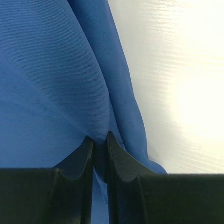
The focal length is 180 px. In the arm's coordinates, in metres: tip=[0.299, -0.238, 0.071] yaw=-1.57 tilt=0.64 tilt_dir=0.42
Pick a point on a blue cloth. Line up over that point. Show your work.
Blue cloth: at (34, 70)
Where the gripper would land: (101, 138)
Gap right in the picture ≈ -0.041 m
Gap up in the picture ≈ 0.054 m
Picture right, in the arm's axes = (cos(yaw), sin(yaw)) = (cos(-1.57), sin(-1.57)) = (0.001, -1.000)
Picture up, in the arm's axes = (-sin(yaw), cos(yaw)) = (1.000, 0.001)
Move = gap right · picture right + gap up · picture up = -0.041 · (0.001, -1.000) + 0.054 · (1.000, 0.001) = (0.054, 0.041) m
Goal = tip + move = (0.299, -0.238) + (0.054, 0.041) = (0.353, -0.197) m
Distance to move = √(0.054² + 0.041²) = 0.068 m
Lined up before the move (within 0.02 m)? 0.068 ≥ 0.02, so no
